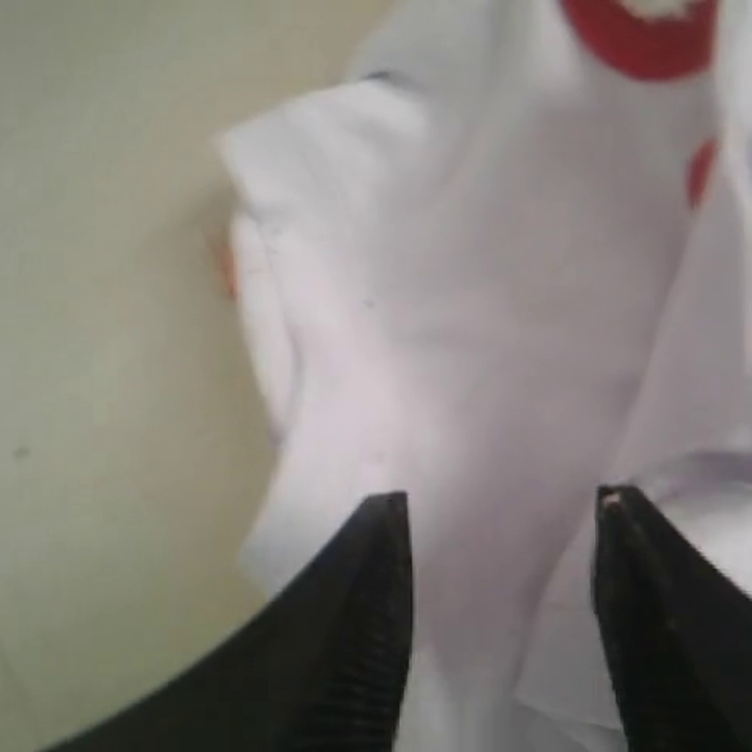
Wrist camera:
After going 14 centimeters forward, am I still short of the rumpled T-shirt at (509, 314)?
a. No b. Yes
a
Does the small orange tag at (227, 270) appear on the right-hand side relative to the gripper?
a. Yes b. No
b
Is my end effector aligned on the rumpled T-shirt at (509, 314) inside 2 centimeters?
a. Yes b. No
a
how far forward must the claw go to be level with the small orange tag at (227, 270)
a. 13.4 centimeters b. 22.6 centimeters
a
